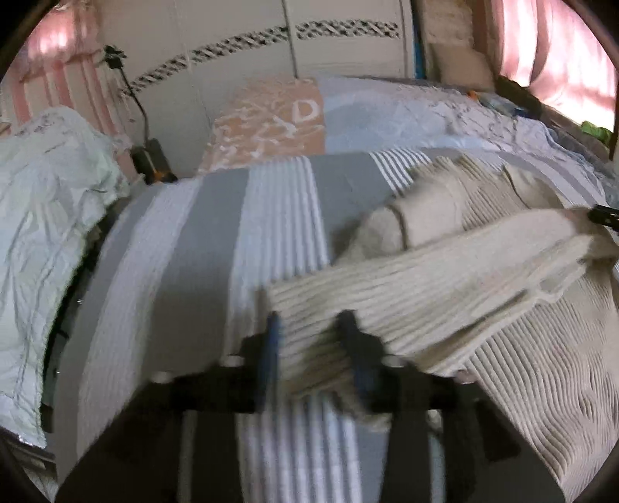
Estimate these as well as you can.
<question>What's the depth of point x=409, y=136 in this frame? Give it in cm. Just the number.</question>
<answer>69.6</answer>
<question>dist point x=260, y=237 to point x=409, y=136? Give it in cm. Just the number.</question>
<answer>72.1</answer>
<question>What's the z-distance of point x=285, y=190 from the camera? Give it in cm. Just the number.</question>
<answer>28.4</answer>
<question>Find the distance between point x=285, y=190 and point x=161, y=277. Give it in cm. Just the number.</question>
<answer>17.6</answer>
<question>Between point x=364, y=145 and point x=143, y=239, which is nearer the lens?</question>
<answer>point x=143, y=239</answer>
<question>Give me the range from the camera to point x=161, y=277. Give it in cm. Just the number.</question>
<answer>21.6</answer>
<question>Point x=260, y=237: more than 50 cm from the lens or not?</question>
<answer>Nope.</answer>
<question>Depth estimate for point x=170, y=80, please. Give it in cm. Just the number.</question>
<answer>149.1</answer>
